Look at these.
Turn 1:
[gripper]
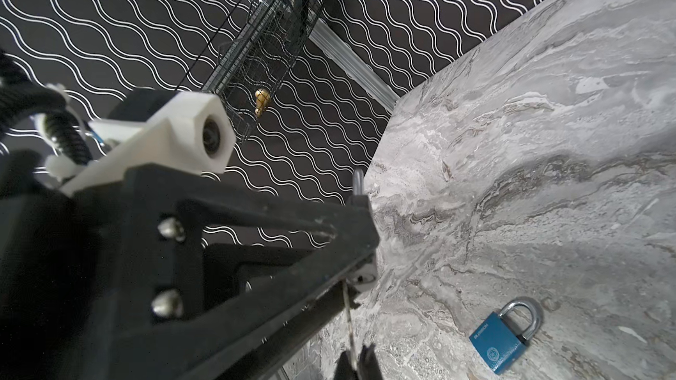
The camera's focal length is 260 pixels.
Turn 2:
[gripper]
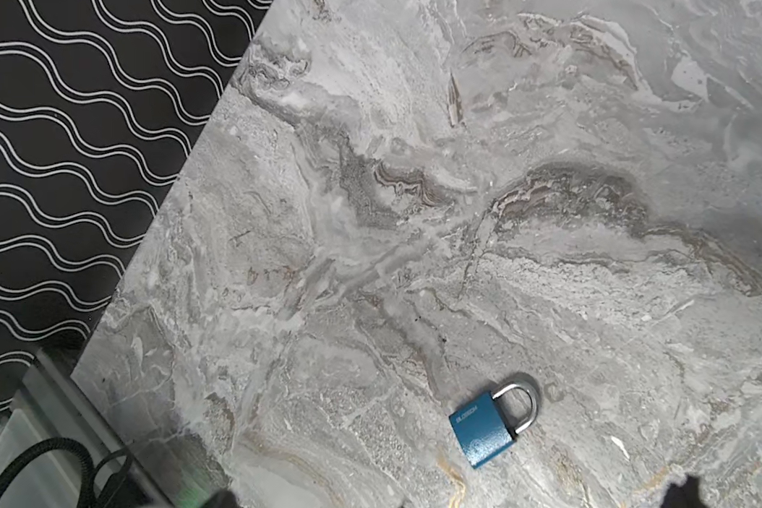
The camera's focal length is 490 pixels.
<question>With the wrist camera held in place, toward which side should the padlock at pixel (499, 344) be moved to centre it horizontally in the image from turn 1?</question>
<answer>left</answer>
